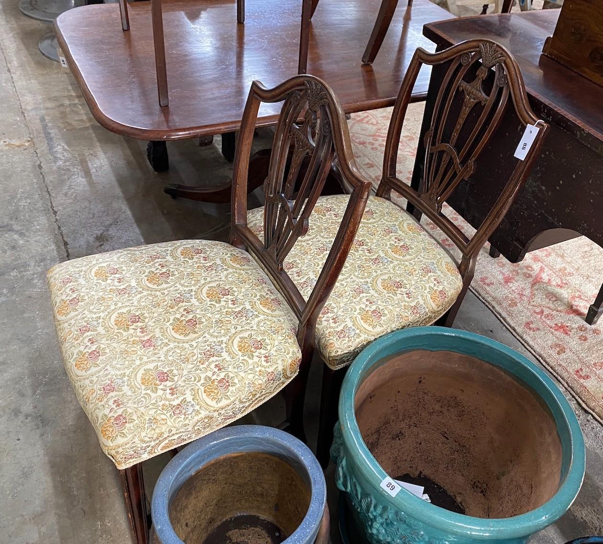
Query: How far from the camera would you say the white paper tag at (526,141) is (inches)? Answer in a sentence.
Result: In this image, the depth of the white paper tag at (526,141) is roughly 61.0 in.
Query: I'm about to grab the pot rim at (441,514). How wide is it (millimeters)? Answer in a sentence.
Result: The width across the pot rim at (441,514) works out to 408 mm.
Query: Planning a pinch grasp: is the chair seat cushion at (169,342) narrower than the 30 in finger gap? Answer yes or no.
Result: Yes
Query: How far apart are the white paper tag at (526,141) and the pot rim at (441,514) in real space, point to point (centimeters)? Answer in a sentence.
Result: The vector from the white paper tag at (526,141) to the pot rim at (441,514) has a length of 67.4 cm.
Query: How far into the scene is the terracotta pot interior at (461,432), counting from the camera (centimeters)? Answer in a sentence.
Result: From the lens, the terracotta pot interior at (461,432) is about 168.2 cm away.
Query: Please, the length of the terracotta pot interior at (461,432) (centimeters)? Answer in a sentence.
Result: The true length of the terracotta pot interior at (461,432), not its pixel size, is 41.4 cm.
